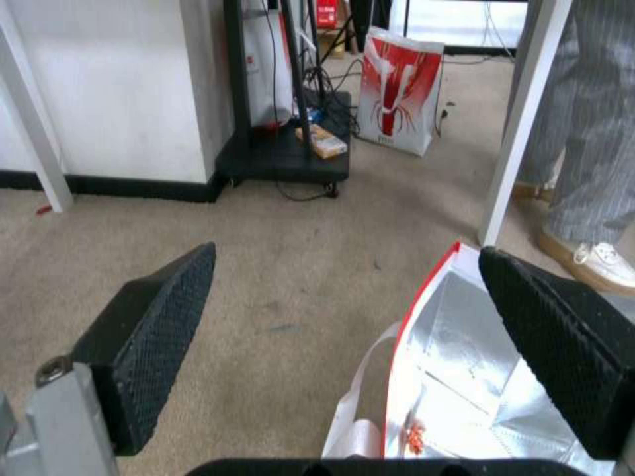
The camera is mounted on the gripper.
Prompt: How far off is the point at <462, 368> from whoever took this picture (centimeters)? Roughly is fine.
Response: About 38cm.

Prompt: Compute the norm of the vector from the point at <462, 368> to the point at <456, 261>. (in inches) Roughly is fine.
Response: About 5in.

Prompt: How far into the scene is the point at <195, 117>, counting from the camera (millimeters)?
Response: About 867mm.

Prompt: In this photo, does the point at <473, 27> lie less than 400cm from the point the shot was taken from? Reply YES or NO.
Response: YES.

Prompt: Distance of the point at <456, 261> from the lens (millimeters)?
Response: About 329mm.

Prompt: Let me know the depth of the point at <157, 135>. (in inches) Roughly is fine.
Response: About 35in.

